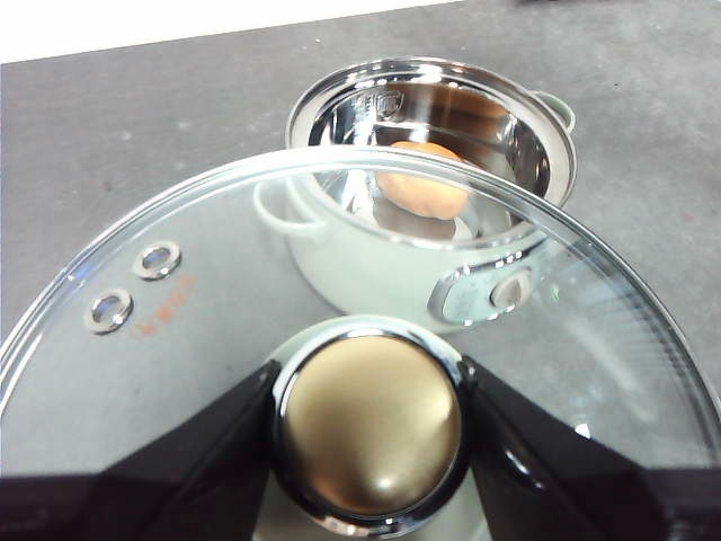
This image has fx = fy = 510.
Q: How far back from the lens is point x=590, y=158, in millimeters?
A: 633 mm
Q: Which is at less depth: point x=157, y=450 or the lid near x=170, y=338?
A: Point x=157, y=450
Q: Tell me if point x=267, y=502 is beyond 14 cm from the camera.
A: No
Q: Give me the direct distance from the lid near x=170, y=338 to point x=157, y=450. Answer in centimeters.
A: 11.1 cm
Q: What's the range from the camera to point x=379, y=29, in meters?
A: 0.790 m
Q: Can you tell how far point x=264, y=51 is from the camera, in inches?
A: 28.9 in
